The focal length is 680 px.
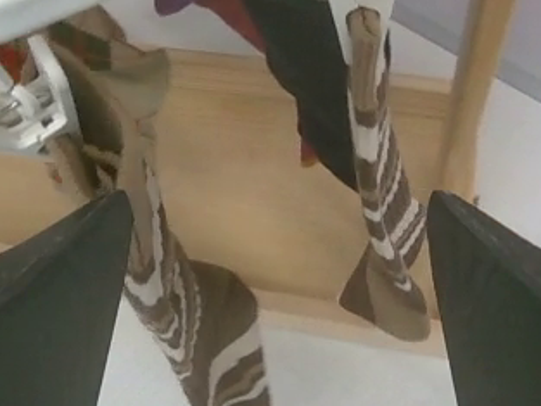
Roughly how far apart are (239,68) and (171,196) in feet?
0.49

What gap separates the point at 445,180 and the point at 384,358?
168 millimetres

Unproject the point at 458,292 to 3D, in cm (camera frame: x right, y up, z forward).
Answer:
(3.4, -1.6, 12.4)

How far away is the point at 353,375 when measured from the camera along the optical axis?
563mm

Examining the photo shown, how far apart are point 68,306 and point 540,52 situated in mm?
625

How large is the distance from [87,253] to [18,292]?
0.03 meters

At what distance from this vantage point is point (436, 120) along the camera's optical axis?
2.090 ft

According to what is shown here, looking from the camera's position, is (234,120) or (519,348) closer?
(519,348)

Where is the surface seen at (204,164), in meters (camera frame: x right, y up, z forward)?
(-0.064, 0.038, 0.657)

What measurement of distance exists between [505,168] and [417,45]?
6.32 inches

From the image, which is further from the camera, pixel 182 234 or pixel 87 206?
pixel 182 234

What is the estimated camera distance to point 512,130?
64.0 centimetres

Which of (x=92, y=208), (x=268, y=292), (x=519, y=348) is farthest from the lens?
(x=268, y=292)

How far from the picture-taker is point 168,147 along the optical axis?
0.67m

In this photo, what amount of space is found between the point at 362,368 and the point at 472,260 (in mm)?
470

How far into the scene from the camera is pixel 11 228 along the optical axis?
64.2 centimetres

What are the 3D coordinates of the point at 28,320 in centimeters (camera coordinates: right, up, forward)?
(-3.3, -1.6, 9.5)

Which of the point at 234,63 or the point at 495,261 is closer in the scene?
the point at 495,261

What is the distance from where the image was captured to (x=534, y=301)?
88 mm

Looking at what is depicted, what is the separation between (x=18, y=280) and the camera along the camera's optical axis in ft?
0.31

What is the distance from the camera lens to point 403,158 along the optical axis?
2.061 ft

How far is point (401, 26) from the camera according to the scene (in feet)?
2.31

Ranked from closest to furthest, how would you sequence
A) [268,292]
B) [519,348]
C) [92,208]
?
[519,348]
[92,208]
[268,292]
